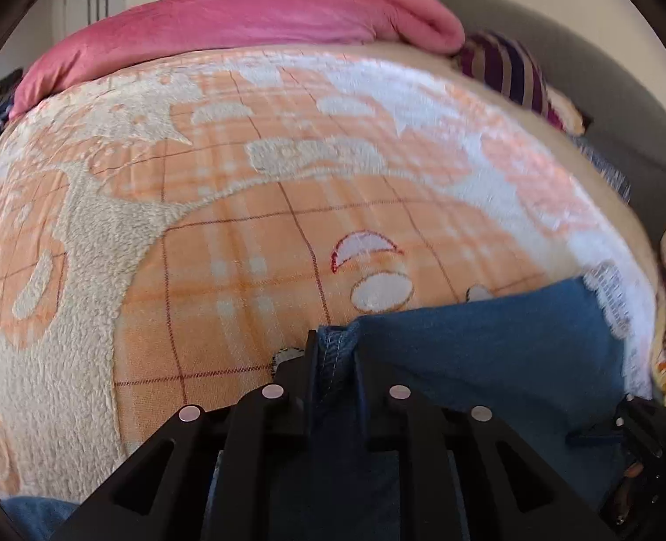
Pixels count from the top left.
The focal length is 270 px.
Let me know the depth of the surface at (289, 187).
roughly 0.163m
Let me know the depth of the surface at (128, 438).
roughly 0.071m
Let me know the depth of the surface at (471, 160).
roughly 0.243m
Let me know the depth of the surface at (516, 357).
roughly 0.109m
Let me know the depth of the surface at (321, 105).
roughly 0.240m
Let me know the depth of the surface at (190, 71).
roughly 0.271m
